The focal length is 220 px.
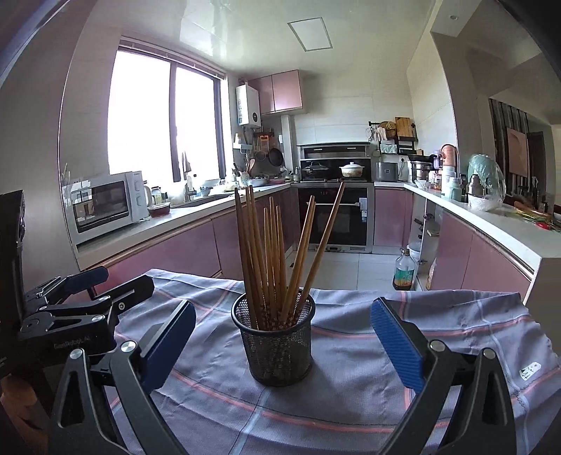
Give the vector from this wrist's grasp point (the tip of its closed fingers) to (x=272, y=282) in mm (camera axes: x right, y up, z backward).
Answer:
(-12, -11, -125)

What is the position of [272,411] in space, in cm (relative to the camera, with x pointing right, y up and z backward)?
(-1.0, -18.3, -17.9)

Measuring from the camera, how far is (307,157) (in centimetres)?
261.2

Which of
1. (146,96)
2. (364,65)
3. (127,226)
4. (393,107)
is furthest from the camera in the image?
(393,107)

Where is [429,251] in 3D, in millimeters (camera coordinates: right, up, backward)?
(1142, -71, -1379)

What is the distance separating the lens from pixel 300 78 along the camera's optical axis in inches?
83.14

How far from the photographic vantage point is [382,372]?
209 millimetres

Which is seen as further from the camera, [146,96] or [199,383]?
[146,96]

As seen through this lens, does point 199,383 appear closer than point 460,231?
Yes

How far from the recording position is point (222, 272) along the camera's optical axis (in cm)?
122.8

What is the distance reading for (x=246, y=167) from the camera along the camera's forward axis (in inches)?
91.55

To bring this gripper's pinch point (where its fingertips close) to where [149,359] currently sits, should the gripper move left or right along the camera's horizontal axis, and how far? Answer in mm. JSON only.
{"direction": "left", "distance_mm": 52}

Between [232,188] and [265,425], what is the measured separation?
6.588 ft

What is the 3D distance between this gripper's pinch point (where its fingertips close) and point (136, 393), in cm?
9.9

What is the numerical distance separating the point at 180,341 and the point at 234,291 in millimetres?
334

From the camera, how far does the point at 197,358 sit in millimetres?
258

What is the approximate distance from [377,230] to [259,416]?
2273 millimetres

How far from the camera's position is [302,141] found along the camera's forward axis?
8.612 ft

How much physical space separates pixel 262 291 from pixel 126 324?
0.30m

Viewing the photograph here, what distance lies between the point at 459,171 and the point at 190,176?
208.0 cm

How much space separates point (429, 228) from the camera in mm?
1333

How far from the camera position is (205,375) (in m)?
0.23

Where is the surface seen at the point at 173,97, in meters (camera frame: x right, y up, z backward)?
(-0.966, 1.290, -1.413)

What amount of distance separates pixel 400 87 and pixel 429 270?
7.550ft

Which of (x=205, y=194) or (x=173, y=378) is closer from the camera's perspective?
(x=173, y=378)

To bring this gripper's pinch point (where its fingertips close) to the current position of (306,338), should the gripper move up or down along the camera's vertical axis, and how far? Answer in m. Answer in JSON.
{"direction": "down", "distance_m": 0.065}

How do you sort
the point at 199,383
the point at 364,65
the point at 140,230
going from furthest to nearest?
the point at 364,65 > the point at 140,230 > the point at 199,383
